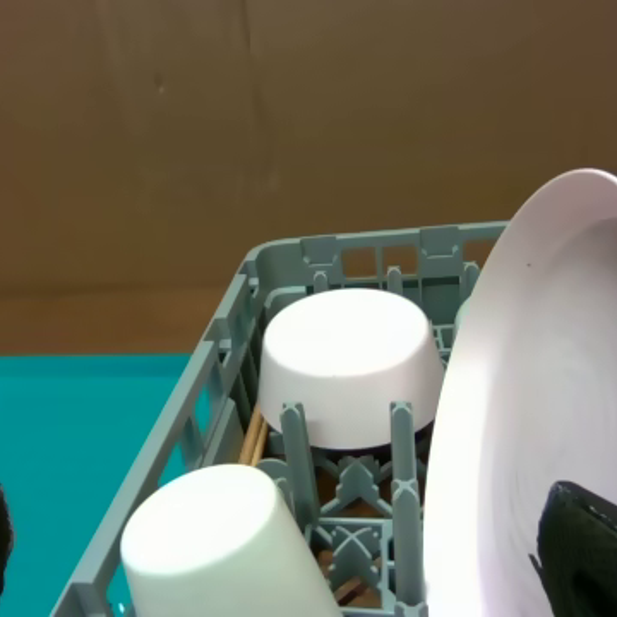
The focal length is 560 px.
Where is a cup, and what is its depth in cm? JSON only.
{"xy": [218, 559], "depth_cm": 16.2}
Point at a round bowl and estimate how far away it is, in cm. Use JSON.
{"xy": [352, 360], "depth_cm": 30.1}
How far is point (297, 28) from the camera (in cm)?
52.1
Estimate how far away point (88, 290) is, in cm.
71.2
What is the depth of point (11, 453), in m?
0.420
